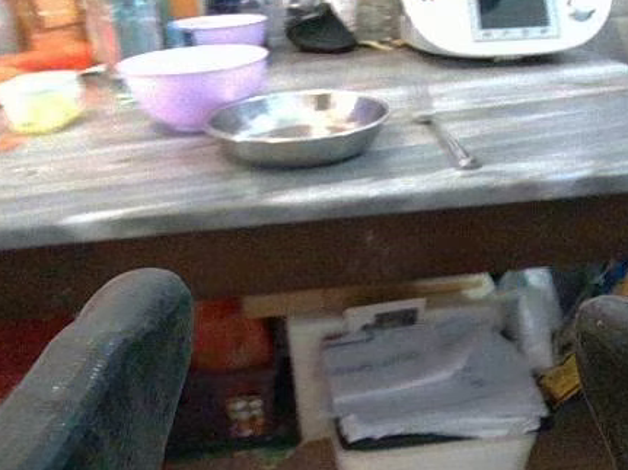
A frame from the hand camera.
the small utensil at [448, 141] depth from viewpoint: 48.9 cm.
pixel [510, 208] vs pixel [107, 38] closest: Pixel [510, 208].
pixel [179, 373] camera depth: 9.5 cm.
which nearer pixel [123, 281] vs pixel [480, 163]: Pixel [123, 281].
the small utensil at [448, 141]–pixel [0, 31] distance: 69.0 cm.
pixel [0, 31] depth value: 86.2 cm.
